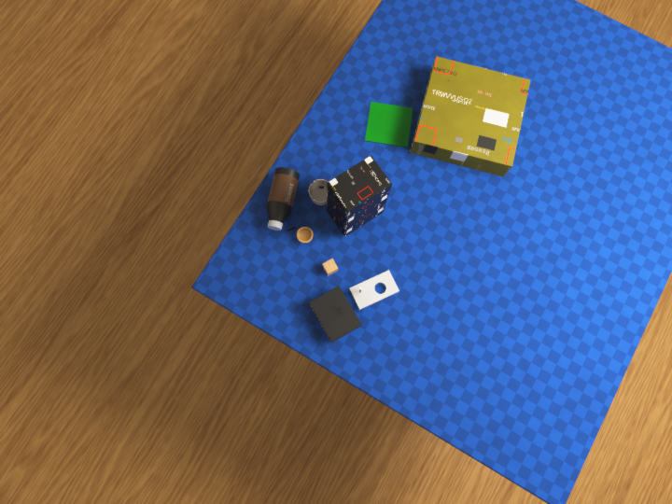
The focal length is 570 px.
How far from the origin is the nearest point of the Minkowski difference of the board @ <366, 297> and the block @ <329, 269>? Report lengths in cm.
4.5 cm
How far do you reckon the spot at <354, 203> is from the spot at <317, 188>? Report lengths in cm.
21.2 cm
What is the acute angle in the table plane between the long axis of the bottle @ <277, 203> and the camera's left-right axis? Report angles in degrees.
79 deg
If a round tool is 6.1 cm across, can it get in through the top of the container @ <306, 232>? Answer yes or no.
no
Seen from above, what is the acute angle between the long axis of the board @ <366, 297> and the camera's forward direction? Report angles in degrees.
61 deg
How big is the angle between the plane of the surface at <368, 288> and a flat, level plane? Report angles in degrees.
0 deg
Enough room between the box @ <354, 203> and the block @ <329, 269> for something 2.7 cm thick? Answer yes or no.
yes
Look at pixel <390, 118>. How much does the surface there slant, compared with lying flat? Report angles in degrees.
0 deg
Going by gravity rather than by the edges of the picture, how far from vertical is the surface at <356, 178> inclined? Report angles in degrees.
90 deg
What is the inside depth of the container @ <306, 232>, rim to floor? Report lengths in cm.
1.1 cm
